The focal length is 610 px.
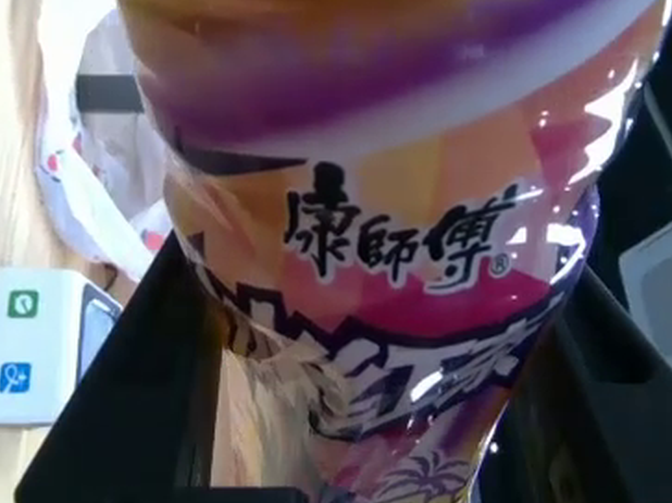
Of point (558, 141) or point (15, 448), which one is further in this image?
point (15, 448)

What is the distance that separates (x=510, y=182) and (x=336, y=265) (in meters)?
0.021

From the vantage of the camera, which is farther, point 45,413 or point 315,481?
point 45,413

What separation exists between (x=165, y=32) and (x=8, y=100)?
1.419 feet

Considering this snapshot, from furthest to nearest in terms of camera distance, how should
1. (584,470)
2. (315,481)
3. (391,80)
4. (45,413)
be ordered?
(45,413) > (315,481) > (584,470) > (391,80)

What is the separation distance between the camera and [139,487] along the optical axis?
2.70 inches

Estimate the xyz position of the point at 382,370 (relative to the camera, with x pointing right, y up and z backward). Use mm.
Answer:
(6, -16, -81)

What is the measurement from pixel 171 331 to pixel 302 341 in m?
0.023

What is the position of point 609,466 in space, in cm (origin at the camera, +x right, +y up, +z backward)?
(3.2, -2.5, -7.2)

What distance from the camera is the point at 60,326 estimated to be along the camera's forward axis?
37.9 cm

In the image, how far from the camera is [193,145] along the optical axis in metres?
0.067

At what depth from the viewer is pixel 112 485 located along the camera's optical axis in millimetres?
69

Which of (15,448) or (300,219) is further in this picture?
(15,448)

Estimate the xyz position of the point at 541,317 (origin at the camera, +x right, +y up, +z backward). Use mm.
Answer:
(28, -9, -84)

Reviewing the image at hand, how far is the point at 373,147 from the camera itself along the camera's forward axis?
61mm

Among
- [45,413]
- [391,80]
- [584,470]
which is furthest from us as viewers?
[45,413]

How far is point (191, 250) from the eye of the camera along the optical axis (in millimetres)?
82

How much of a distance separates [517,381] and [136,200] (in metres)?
0.690

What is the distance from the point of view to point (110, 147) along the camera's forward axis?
2.324 feet

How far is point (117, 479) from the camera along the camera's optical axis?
0.227ft

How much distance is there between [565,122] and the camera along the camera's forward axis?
0.210 feet

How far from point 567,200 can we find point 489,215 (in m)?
0.011
